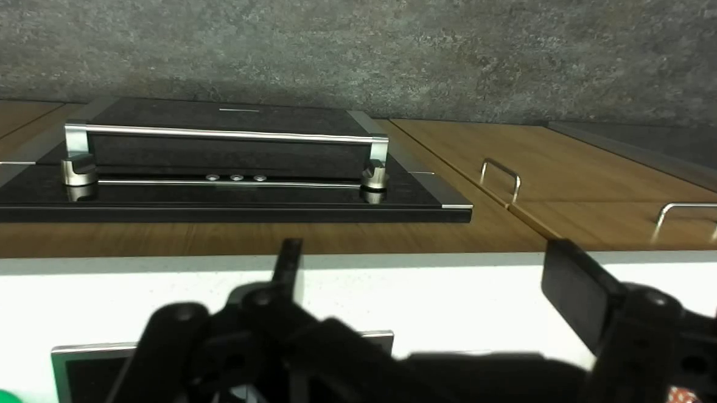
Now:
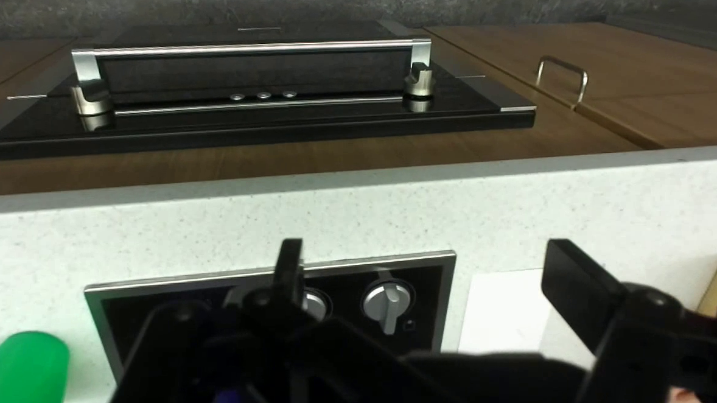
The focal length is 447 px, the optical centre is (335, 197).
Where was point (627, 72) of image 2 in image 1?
[557, 177]
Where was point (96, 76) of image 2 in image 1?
[84, 149]
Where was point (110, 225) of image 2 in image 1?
[85, 292]
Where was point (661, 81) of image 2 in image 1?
[584, 188]
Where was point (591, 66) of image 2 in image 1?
[528, 169]
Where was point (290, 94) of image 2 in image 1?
[260, 178]
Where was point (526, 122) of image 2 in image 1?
[464, 217]
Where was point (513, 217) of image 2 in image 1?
[444, 303]
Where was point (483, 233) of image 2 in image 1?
[419, 316]
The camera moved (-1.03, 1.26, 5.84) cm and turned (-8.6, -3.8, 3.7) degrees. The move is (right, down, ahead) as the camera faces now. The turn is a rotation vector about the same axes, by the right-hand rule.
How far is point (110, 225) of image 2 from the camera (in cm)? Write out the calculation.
Same point in image 1: (85, 292)
Lens distortion: small
Without the rotation = (85, 292) rotated by (8.6, 3.8, -3.7) degrees = (132, 236)
Parallax in x = 132 - 110 = 22 px
Pixels from centre = 132 - 335 = -203 px
Depth = (focal length · move right - pixels from centre · move ahead) / parallax = (447 · (-1.03) - (-203) · 5.84) / 22 = (-460.41 - (-1185.52)) / 22 = 725.11 / 22 = 33.0 cm
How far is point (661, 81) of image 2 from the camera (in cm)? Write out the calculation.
Same point in image 1: (584, 188)
Lens distortion: small
Without the rotation = (584, 188) rotated by (8.6, 3.8, -3.7) degrees = (626, 100)
Parallax in x = 626 - 661 = -35 px
Pixels from centre = 626 - 335 = 291 px
Depth = (focal length · move right - pixels from centre · move ahead) / parallax = (447 · (-1.03) - 291 · 5.84) / (-35) = (-460.41 - 1699.44) / (-35) = -2159.85 / (-35) = 61.7 cm
